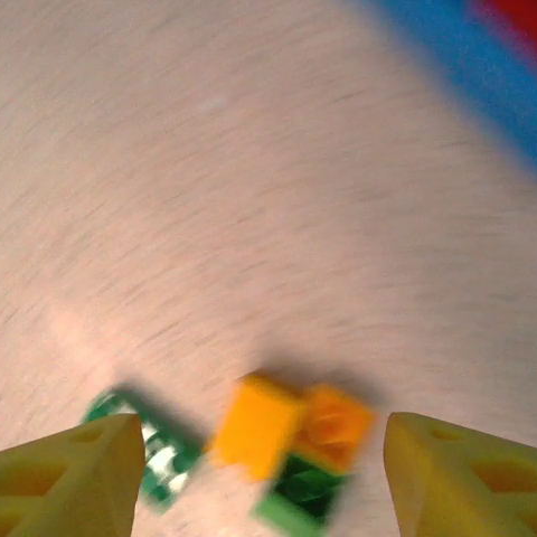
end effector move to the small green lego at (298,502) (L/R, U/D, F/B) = Right 18 mm, down 117 mm, forward 69 mm
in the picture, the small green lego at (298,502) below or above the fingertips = Below
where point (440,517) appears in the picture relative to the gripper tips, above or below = Below
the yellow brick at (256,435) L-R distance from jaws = Left 2 mm
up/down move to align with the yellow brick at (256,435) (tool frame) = Down 86 mm
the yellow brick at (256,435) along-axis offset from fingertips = 81 mm
